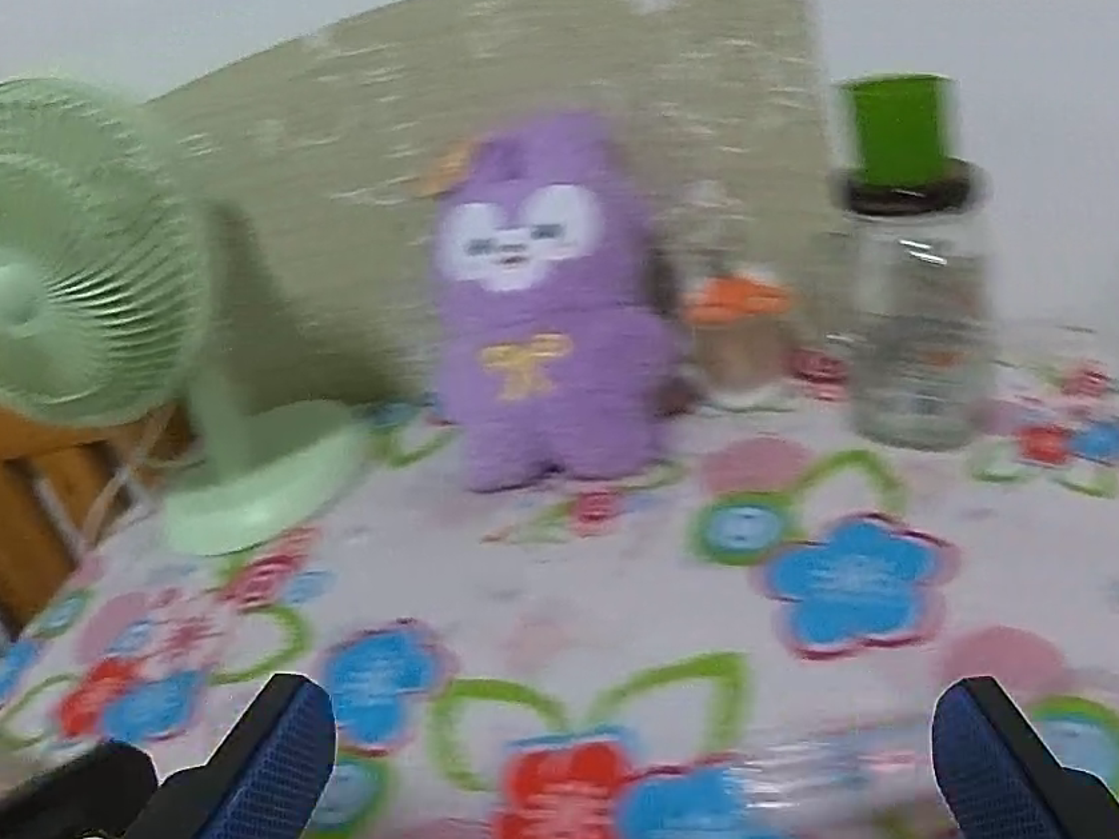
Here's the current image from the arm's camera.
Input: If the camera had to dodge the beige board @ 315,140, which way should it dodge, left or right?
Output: right
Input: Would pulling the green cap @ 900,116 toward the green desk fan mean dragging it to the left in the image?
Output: yes
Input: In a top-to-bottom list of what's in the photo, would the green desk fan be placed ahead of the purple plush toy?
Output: yes
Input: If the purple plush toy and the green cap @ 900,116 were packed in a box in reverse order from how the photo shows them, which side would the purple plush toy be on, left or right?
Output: right
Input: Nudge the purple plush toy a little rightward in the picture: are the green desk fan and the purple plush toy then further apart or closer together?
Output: further apart
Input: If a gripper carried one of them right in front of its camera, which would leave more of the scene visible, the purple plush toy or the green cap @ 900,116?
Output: the green cap
